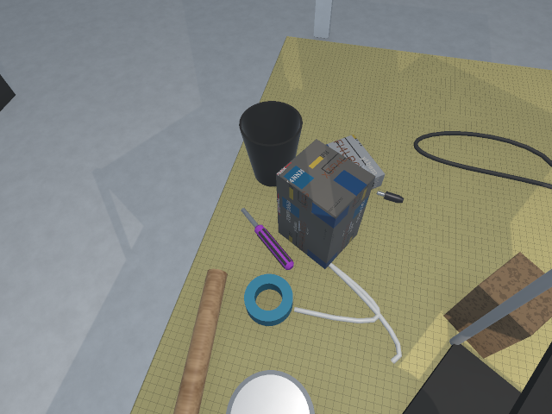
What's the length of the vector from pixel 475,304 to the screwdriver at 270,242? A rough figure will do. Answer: The 3D distance between pixel 475,304 and the screwdriver at 270,242 comes to 0.23 m.
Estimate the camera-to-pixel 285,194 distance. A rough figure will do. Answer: The depth of pixel 285,194 is 0.40 m.
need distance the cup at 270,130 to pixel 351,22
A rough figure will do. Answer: The direct distance between the cup at 270,130 and pixel 351,22 works out to 2.06 m.
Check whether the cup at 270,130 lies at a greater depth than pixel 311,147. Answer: yes
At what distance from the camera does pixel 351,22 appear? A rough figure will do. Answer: In camera coordinates, pixel 351,22 has a depth of 2.26 m.
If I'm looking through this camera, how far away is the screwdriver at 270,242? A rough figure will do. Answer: Along the camera's viewing axis, the screwdriver at 270,242 is 0.47 m out.
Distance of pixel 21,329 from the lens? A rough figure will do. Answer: From the viewpoint of this photo, pixel 21,329 is 1.29 m away.
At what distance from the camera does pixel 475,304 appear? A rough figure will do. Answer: In this image, the depth of pixel 475,304 is roughly 0.37 m.
